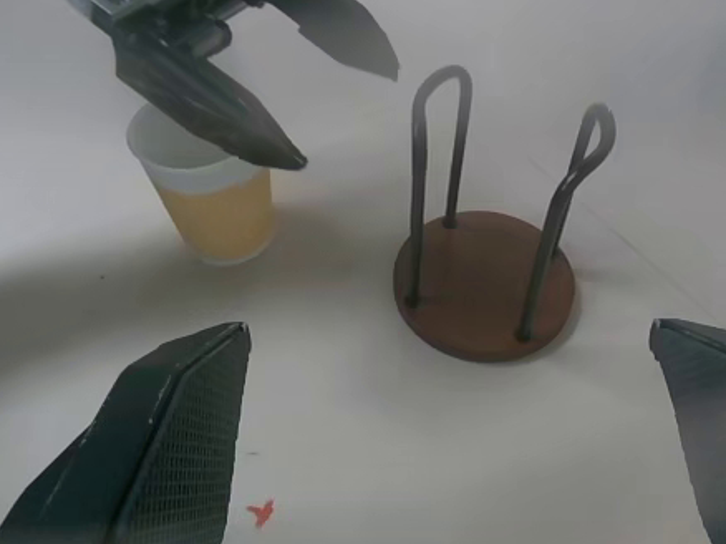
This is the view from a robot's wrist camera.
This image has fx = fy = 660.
**Question:** Give the depth of the spot at (638, 269) relative to the camera. I need it in inches. Answer in a sentence.
**Answer:** The spot at (638, 269) sits about 14.7 inches away.

**Question:** Identify whichever of the spot at (161, 52) and the spot at (380, 287) lies farther from the camera. Answer in a sentence.
**Answer:** I think the spot at (380, 287).

**Question:** What is the direct line distance between the spot at (181, 78) and the spot at (638, 269)? I need it in inches. Tell me briefly.
**Answer:** ~10.8 inches

